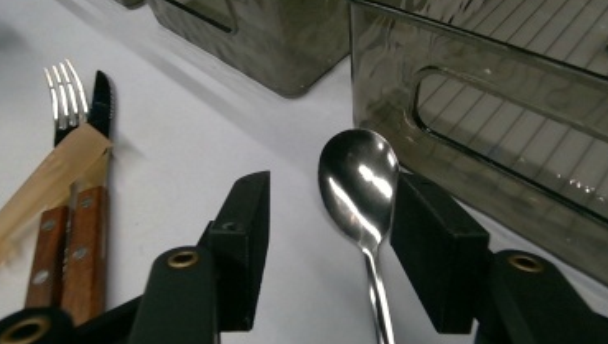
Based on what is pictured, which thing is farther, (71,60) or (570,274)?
(71,60)

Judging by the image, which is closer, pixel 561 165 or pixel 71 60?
pixel 561 165

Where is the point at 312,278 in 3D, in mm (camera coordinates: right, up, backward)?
(3, -43, -144)

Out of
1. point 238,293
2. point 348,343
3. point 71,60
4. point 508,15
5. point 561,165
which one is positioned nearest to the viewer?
point 238,293

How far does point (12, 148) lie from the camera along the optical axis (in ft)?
0.702

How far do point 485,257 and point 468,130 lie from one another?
0.399 feet

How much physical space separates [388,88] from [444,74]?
2.8 cm

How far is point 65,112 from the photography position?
0.224 m

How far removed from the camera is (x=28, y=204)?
16.9 centimetres

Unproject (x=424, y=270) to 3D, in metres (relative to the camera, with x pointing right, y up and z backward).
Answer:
(0.026, -0.022, -0.078)

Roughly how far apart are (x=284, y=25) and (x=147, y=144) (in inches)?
3.94

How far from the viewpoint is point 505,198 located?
0.435 ft

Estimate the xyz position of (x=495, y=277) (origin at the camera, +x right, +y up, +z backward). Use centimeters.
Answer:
(3.3, -1.8, -6.2)

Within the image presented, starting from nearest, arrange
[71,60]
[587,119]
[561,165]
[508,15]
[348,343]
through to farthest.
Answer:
[587,119], [348,343], [561,165], [508,15], [71,60]

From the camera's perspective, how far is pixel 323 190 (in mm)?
155

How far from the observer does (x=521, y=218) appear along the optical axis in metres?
0.133

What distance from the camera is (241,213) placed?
0.242ft

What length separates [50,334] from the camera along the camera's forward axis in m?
0.050

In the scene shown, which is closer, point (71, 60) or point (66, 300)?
point (66, 300)

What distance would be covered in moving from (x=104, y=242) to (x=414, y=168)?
14.6cm

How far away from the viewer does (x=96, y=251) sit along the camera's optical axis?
0.509ft

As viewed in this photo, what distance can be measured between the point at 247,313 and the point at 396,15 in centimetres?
9.6
